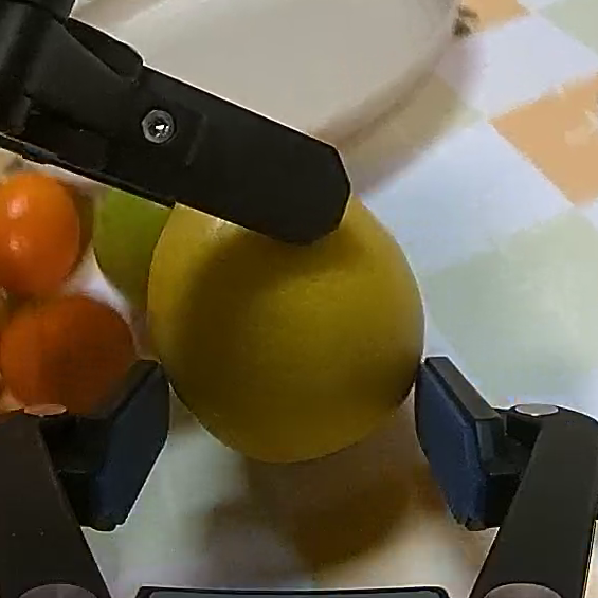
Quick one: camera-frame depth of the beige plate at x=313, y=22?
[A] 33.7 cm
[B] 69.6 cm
[A] 33.7 cm
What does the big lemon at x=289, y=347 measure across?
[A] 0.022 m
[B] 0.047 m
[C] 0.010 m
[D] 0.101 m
[B] 0.047 m
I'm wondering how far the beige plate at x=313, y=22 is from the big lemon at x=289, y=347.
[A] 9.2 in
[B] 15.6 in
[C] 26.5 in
[A] 9.2 in
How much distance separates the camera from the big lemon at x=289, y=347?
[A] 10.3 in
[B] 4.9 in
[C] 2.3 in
[B] 4.9 in
